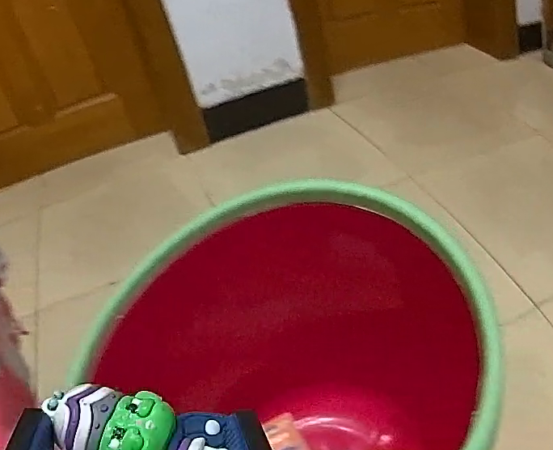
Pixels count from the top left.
**Question:** Straight-line distance, the point at (250,25) to the point at (222,338) in m? Tell me briefly.
**Answer:** approx 1.22 m

**Question:** Straight-line distance, the point at (340,162) to the point at (308,94) in m? Tell me briefly.
**Answer:** approx 0.33 m

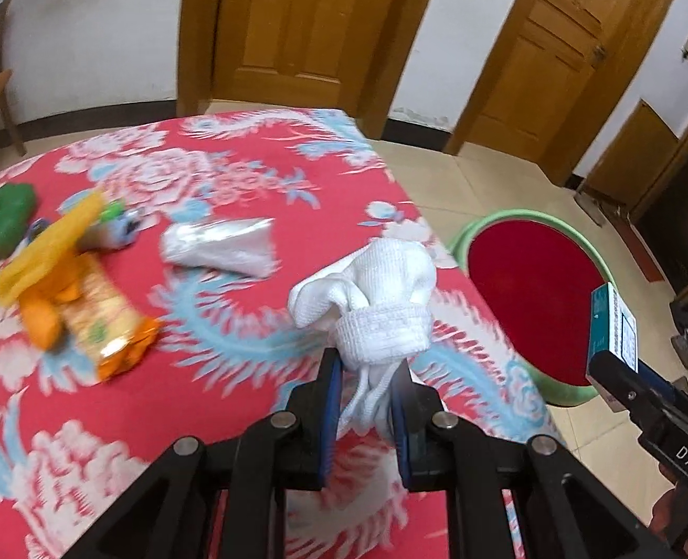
**Question:** Straight-line distance, the point at (127,141) to the point at (285,32) in m? Tell me briefly.
**Answer:** approx 1.35 m

**Question:** Straight-line distance, the point at (184,39) to the point at (558,303) in m? Tell me briefly.
**Answer:** approx 1.51 m

